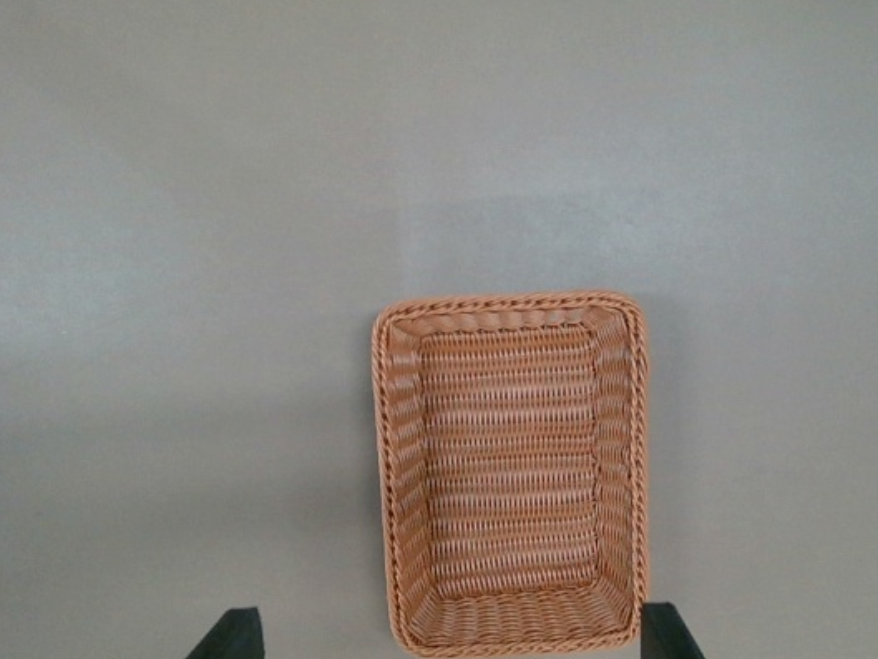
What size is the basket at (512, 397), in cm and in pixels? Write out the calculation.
Real span ≈ 33.6 cm
Edges: (507, 298), (521, 653)
Span in the image = √((521 − 507)² + (653 − 298)²) = 355 px
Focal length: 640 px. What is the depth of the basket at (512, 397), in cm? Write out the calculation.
Distance = focal length × real span / span in the image = 640 × 33.6 / 355 = 60.6 cm
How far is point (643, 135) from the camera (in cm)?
60.6
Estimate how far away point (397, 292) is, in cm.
62.5
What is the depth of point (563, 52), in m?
0.596
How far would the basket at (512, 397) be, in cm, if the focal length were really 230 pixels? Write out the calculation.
Distance = focal length × real span / span in the image = 230 × 33.6 / 355 = 21.8 cm
